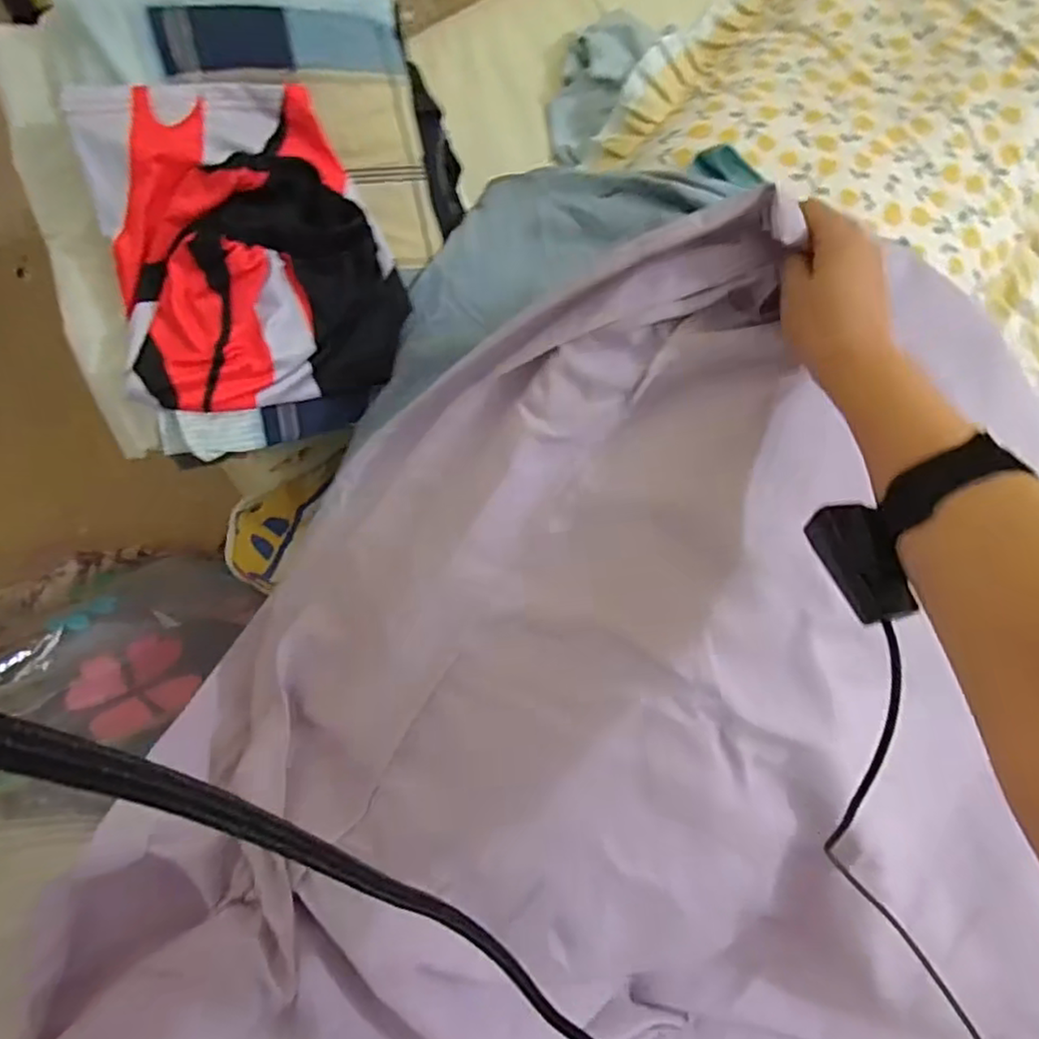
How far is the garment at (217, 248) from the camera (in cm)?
51.9
